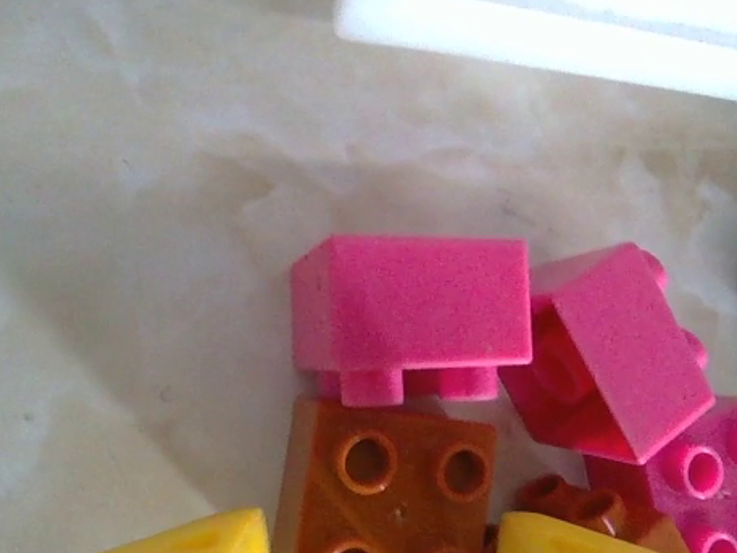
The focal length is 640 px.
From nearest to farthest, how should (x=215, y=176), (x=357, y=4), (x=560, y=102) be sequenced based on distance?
(x=357, y=4) → (x=215, y=176) → (x=560, y=102)

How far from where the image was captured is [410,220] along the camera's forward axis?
0.127 meters

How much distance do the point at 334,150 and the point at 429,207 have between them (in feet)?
0.072

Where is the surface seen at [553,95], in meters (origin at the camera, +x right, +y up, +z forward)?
(0.041, 0.039, 0.140)

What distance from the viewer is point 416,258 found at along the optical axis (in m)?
0.092

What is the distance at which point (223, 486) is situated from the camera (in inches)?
4.32

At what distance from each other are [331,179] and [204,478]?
59mm

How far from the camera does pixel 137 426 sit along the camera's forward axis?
107 mm

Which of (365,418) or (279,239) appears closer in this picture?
(365,418)

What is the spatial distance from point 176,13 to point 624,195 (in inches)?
3.96

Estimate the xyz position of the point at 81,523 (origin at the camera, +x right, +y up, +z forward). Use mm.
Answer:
(-47, -41, 102)

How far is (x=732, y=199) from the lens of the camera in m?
0.152

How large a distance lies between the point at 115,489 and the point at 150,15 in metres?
0.084

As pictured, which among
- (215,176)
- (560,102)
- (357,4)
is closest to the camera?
(357,4)

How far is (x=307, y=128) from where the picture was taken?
12.3cm

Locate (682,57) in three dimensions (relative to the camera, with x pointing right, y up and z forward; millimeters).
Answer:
(55, 38, 111)

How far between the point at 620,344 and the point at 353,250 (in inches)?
1.81

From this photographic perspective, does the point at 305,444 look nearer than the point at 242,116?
Yes

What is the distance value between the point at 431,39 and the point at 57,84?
6.4cm

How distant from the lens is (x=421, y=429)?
0.321 feet

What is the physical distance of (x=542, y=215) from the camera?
0.445ft

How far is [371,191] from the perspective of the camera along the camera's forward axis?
12.5cm

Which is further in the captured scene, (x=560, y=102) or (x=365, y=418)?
(x=560, y=102)
